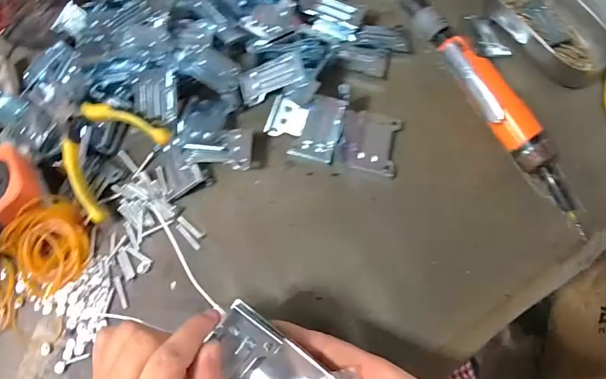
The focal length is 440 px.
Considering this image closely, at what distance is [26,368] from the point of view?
30.3 centimetres

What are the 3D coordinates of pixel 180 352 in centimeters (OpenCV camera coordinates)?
(-6.2, 8.1, 20.3)

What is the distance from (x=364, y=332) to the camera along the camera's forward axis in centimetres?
32.1

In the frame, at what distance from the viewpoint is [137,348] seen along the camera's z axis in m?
0.207

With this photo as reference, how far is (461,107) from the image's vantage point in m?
0.390

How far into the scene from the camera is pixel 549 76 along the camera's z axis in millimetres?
397

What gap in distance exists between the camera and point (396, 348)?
31.6 cm

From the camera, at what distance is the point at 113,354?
0.693ft

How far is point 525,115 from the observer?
0.353 meters

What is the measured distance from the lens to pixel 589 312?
0.917 meters

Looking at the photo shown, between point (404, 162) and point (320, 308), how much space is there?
0.467 ft

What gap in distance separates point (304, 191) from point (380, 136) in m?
0.082

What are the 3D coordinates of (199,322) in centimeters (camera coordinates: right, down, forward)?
(-5.6, 7.0, 22.0)

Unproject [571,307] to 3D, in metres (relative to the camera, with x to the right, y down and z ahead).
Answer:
(0.718, 0.273, 0.962)
